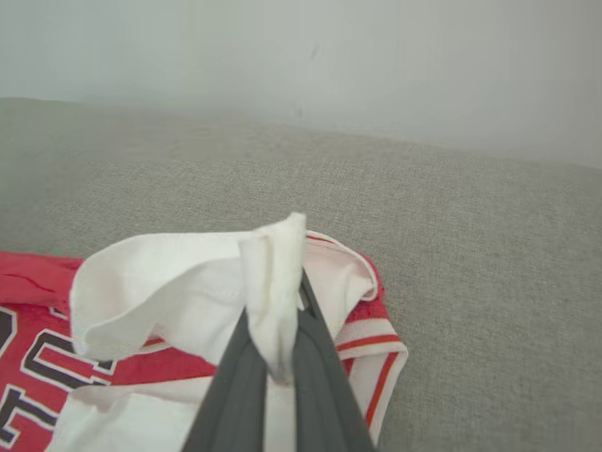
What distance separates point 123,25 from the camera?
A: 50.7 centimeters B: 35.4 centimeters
A
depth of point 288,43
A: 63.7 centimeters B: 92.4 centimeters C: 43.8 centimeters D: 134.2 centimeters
C
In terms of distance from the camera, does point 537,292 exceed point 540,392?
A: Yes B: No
A
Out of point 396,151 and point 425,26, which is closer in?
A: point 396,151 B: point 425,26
A
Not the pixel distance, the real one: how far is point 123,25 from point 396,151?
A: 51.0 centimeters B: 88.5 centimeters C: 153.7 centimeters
A
